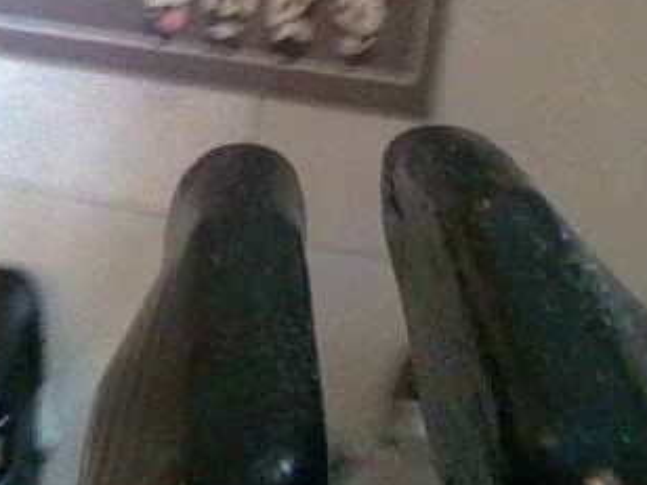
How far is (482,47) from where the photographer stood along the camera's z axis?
0.61 metres

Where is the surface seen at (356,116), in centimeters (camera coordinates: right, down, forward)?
(2.3, -9.6, 63.1)

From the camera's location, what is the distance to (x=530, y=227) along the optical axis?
74mm

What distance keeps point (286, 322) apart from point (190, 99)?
59.2 centimetres

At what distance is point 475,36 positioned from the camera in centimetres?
61.5

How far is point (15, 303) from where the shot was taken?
63.6cm

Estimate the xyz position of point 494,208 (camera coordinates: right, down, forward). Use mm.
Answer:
(15, -3, 76)

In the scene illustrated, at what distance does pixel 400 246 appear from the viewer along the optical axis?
9.8 centimetres

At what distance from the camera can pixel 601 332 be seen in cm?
6.6

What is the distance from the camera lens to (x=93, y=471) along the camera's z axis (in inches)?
2.48

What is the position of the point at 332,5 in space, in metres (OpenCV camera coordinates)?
(0.007, -0.179, 0.622)

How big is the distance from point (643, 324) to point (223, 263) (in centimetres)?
3.3

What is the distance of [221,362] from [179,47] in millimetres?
602

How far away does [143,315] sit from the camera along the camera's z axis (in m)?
0.07

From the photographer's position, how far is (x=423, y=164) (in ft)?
0.29

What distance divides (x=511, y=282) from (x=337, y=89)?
57.2 cm
